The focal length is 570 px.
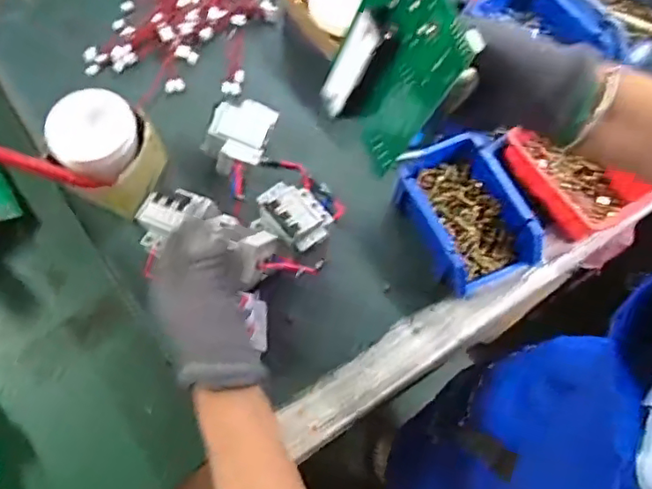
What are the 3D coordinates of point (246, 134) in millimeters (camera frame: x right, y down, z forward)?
(-97, -127, 672)

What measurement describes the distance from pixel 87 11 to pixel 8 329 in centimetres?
47.2

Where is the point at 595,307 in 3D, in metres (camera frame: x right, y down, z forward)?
(0.384, 0.095, 0.902)

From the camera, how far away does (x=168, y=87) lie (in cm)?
74.8

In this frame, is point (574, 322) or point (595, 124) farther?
point (574, 322)

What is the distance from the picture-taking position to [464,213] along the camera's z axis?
26.00 inches

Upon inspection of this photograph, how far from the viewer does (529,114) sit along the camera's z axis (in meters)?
0.434

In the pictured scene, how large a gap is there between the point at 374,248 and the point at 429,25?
0.324 metres

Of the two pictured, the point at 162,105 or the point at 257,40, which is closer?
the point at 162,105

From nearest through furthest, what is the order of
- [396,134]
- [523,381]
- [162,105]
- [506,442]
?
[396,134]
[506,442]
[523,381]
[162,105]

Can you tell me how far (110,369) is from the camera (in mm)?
664

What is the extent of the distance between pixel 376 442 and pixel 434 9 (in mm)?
1049

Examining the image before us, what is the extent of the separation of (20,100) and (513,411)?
0.686 m

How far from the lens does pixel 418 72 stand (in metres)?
0.396

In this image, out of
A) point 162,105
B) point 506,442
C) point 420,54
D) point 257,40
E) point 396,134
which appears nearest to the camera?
point 420,54

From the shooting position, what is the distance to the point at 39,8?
843 mm

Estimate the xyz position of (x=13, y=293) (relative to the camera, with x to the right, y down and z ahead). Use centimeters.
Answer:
(-40.7, 6.4, 69.4)

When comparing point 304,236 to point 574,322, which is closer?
point 304,236

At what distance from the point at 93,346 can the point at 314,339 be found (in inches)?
10.87

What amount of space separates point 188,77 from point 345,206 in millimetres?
288

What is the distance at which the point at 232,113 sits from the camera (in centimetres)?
67.8

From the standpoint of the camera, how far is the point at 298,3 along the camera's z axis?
0.759 meters

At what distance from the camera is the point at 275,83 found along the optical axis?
0.771 meters
